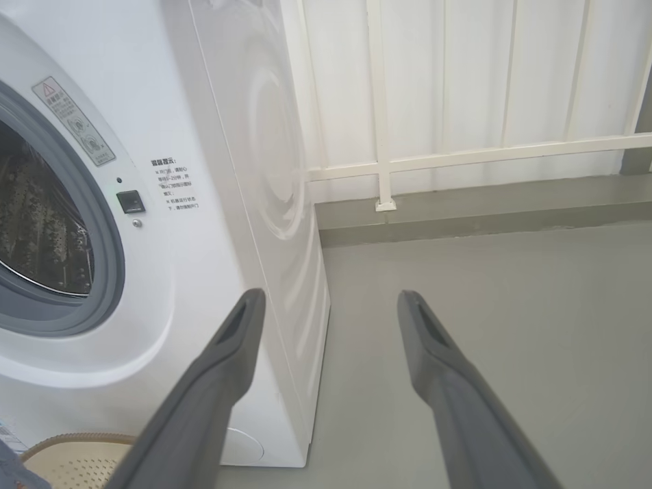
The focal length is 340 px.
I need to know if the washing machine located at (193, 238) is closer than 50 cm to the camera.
yes
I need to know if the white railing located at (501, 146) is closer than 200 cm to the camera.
yes
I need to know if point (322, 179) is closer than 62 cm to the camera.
no
